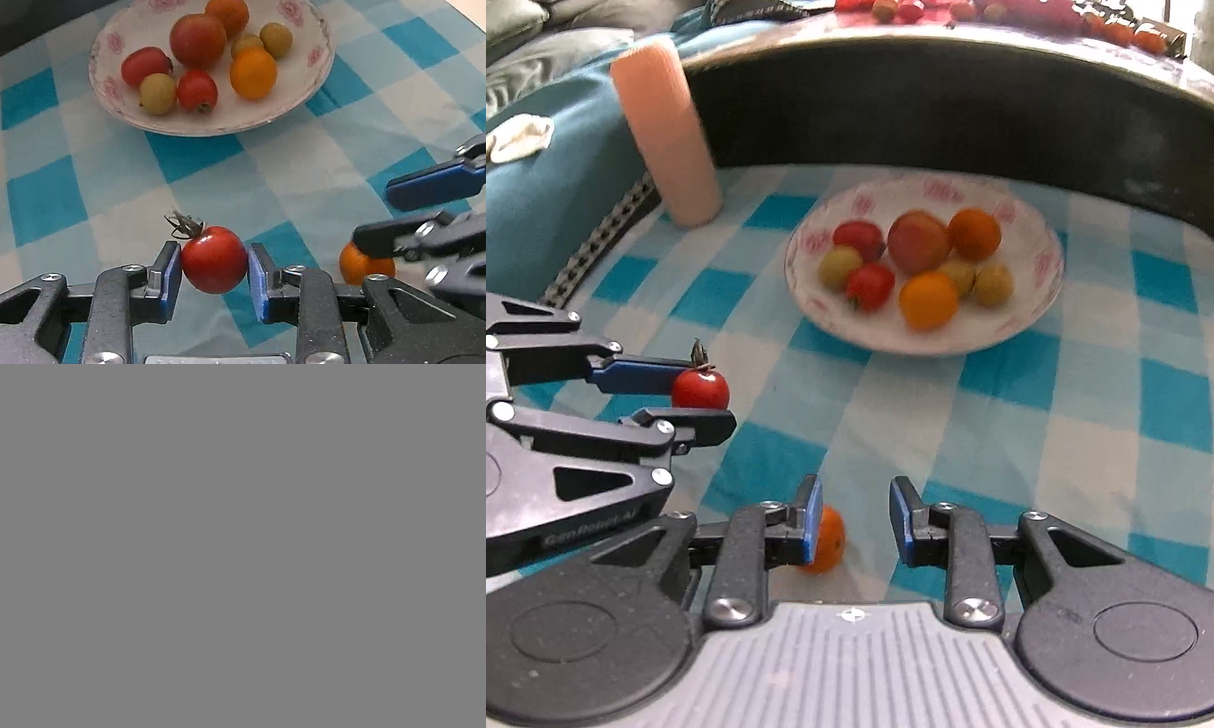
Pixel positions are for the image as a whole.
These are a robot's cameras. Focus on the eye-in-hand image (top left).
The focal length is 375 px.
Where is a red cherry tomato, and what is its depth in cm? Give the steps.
Position in the image: (213, 265)
Edges: (189, 281), (241, 241)
Size in pixels = √((241 - 189)² + (281 - 241)²) = 66 px
Physical size ≈ 2.6 cm
Depth = focal length · physical size / size in pixels = 375 · 2.6 / 66 = 14.8 cm
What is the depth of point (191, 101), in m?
0.237
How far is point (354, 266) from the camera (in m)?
0.170
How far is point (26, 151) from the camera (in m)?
0.258
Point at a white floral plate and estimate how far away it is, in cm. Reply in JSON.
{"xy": [294, 71], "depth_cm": 25.9}
